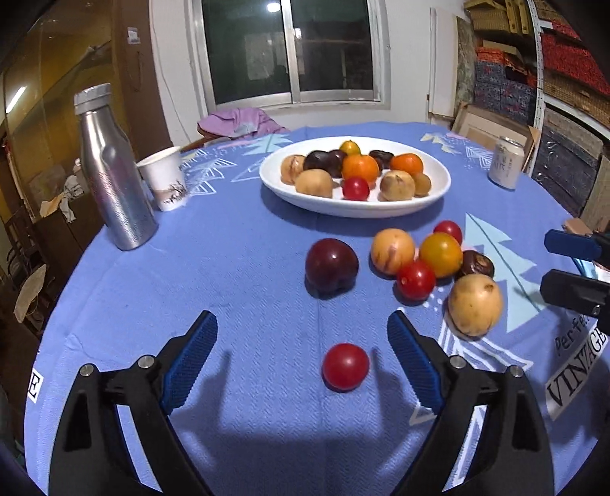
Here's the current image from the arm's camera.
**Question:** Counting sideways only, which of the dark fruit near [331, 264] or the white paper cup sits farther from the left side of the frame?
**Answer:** The dark fruit.

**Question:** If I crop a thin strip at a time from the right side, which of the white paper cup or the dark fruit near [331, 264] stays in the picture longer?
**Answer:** The white paper cup.

